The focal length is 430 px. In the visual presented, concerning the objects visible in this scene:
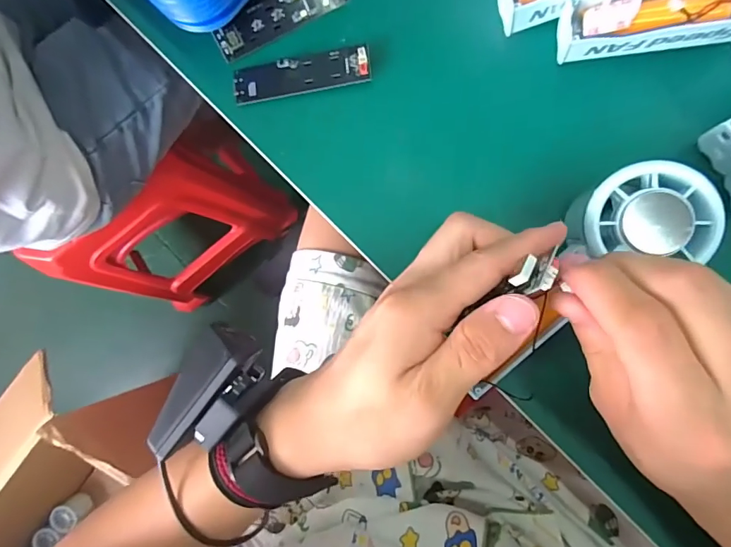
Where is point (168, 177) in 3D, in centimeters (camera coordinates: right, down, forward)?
(-28.7, -14.1, 63.2)

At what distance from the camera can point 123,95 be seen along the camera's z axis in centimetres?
49.8

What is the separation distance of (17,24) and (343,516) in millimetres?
640

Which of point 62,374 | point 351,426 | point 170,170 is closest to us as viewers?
point 351,426

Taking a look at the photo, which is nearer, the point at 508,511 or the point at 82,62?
the point at 508,511

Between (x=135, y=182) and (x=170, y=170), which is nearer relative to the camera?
(x=135, y=182)

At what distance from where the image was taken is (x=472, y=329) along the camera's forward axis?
176 millimetres

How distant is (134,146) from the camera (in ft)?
1.75

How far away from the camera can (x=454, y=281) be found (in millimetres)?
186

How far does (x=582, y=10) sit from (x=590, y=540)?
417 millimetres

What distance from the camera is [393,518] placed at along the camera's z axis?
1.200 ft

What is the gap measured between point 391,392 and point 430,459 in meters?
0.25

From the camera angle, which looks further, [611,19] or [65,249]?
[65,249]

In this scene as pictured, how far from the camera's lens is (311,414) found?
0.682 ft

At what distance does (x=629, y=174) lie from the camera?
203 mm

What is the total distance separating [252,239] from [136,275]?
239 mm

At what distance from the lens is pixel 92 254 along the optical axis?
2.194 ft

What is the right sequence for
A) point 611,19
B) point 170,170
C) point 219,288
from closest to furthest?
point 611,19 → point 170,170 → point 219,288

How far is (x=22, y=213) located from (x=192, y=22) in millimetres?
356

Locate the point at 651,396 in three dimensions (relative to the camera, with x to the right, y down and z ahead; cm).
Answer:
(10.1, 4.4, 15.3)

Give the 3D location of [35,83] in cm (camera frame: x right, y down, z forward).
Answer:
(-35.6, -20.5, 46.6)

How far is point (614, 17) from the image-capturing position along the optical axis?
0.23m

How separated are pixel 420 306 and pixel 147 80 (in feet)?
1.59
